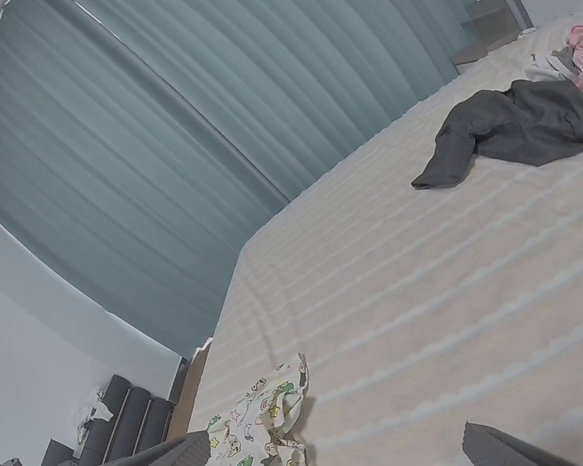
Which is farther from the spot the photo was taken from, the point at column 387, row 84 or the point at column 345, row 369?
The point at column 387, row 84.
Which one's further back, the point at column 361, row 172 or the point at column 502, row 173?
The point at column 361, row 172.
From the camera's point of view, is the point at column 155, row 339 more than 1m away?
Yep.
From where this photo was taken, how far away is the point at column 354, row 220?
Around 0.767m.
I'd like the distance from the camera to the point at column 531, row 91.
Around 0.398m.
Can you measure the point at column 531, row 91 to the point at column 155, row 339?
Around 2.753m.
